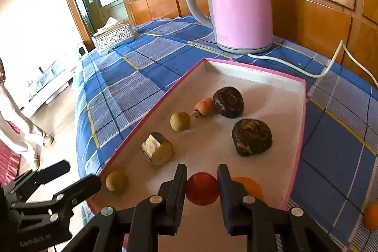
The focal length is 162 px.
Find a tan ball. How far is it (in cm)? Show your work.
Pixel: (179, 121)
Opposite edges: (170, 122), (190, 122)
Size in pixels = 190 − 170 = 20 px
Physical size ≈ 2.6 cm
Depth = focal length × physical size ÷ size in pixels = 162 × 2.6 ÷ 20 = 21.1 cm
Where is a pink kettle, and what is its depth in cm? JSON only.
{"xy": [237, 2], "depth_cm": 24.4}
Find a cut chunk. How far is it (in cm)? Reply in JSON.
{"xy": [158, 149], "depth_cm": 16.6}
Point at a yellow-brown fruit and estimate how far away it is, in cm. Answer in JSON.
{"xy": [116, 180], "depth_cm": 15.5}
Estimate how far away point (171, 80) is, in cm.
30.3
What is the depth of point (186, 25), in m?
0.540
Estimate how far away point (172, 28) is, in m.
0.556
